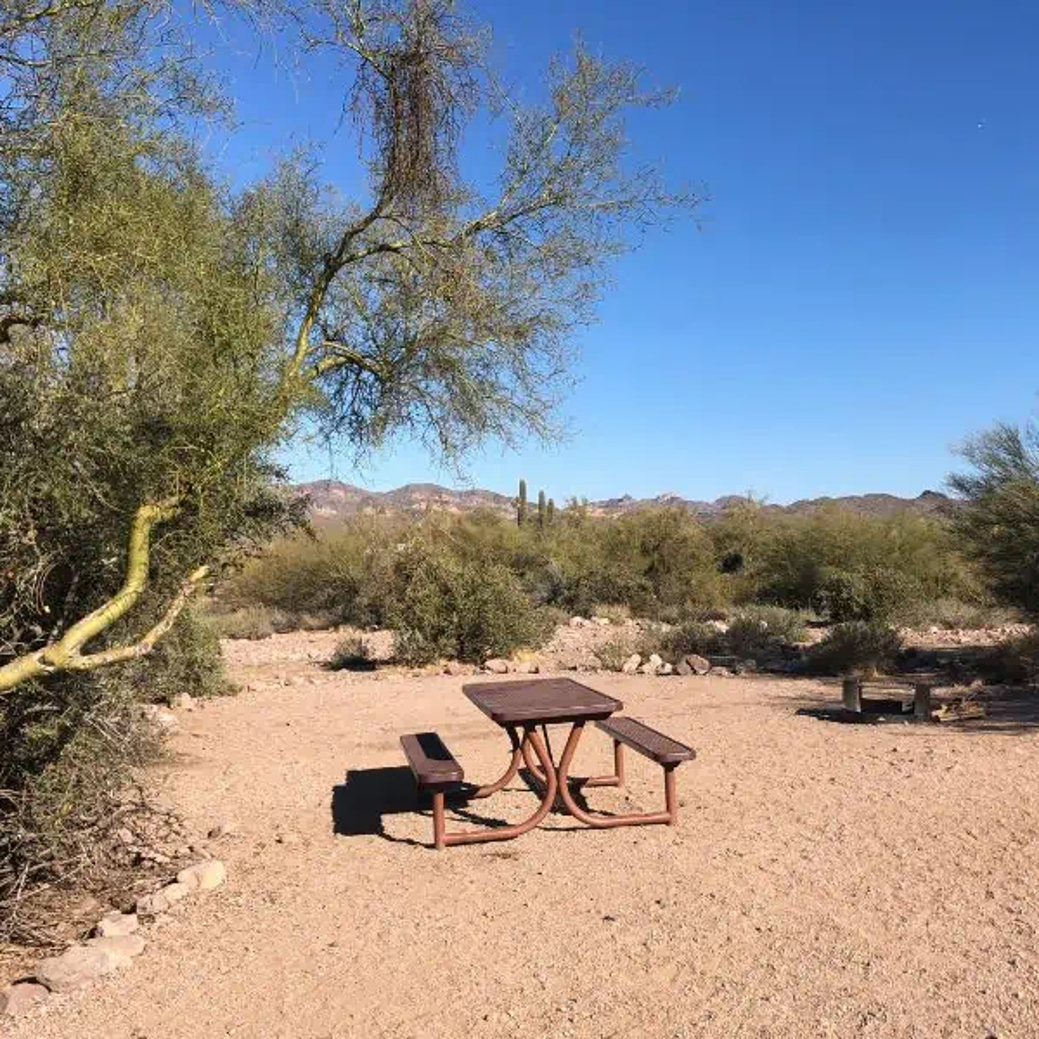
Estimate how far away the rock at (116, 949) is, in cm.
473.4
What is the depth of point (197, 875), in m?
5.750
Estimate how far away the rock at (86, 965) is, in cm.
448.4
